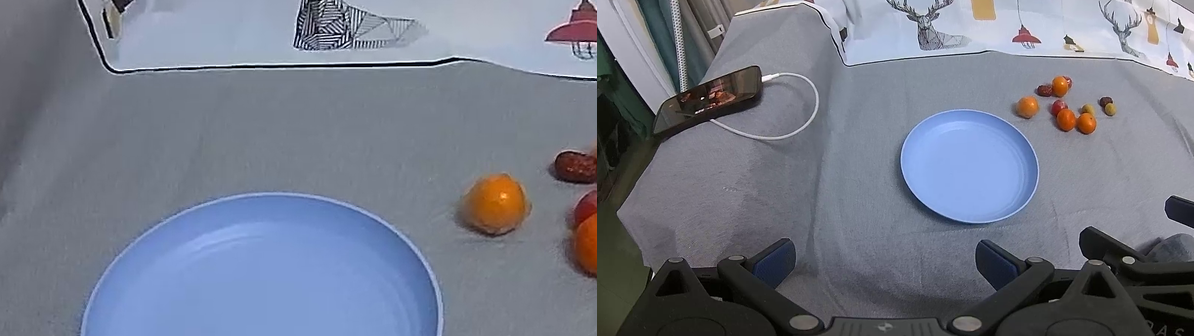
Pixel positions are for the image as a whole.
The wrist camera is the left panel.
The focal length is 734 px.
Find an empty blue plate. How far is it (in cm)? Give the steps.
Location: (258, 333)
Edges: (80, 332), (440, 332)
Size in pixels = 440 - 80 = 360 px
Real size ≈ 20.1 cm
Distance from the camera = focal length × real size / size in pixels = 734 × 20.1 / 360 = 41.0 cm
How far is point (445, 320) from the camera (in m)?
0.412
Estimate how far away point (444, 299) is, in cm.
42.5
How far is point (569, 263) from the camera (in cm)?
44.1
